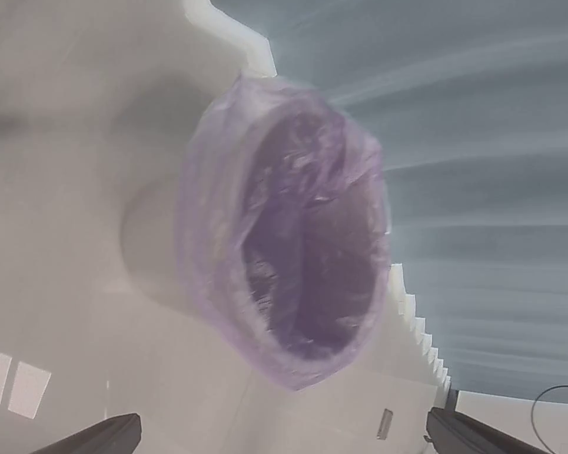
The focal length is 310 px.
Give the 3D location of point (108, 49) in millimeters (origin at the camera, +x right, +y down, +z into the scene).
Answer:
(-223, -237, 338)

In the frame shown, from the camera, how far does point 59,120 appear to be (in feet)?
0.95

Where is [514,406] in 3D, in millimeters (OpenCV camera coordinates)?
(1652, 1210, 1604)

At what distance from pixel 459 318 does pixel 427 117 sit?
0.87 m

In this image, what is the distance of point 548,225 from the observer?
53.7 centimetres

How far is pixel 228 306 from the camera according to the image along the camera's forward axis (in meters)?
0.17

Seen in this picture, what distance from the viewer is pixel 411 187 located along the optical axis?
66.3 cm

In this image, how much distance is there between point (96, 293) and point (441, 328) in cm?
127.8

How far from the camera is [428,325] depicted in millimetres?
1186

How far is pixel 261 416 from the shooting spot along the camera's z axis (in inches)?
19.68

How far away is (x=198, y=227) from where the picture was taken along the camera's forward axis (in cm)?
16.6

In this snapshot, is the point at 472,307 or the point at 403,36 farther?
the point at 472,307

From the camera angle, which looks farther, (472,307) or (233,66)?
(472,307)

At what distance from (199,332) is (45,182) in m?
0.29

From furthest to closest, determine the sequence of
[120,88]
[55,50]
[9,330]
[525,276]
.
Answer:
1. [525,276]
2. [120,88]
3. [55,50]
4. [9,330]

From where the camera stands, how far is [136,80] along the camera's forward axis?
0.37 metres

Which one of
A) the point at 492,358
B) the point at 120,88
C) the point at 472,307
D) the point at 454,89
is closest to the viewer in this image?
the point at 120,88

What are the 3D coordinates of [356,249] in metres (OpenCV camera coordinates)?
(0.077, 0.022, 0.318)

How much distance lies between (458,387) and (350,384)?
1.71 metres

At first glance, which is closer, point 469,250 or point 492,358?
point 469,250

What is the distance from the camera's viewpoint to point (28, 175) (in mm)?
260

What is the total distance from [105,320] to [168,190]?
18.9 cm

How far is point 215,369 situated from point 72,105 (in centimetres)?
41.3
